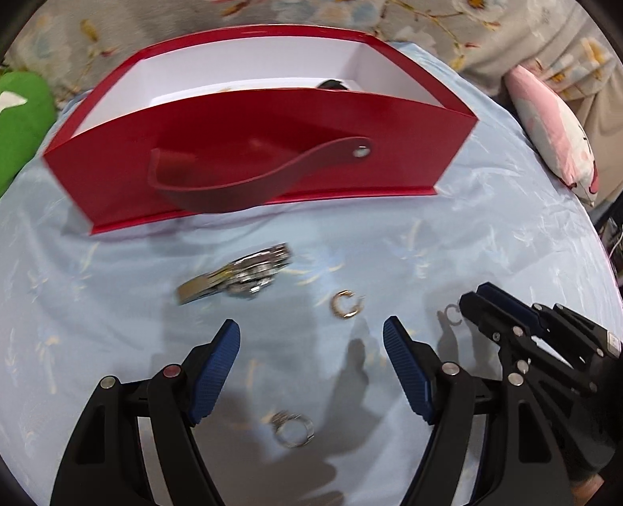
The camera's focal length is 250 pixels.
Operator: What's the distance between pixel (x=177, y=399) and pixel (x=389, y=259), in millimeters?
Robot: Approximately 156 mm.
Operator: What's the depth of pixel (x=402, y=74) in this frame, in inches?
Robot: Approximately 8.4 in.
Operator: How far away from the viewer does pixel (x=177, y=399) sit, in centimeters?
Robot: Approximately 6.1 cm.
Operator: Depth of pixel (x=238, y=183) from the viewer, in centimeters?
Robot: Approximately 11.4 cm.
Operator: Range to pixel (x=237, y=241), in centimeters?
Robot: Approximately 16.3 cm.
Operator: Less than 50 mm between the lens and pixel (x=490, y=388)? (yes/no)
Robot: No.
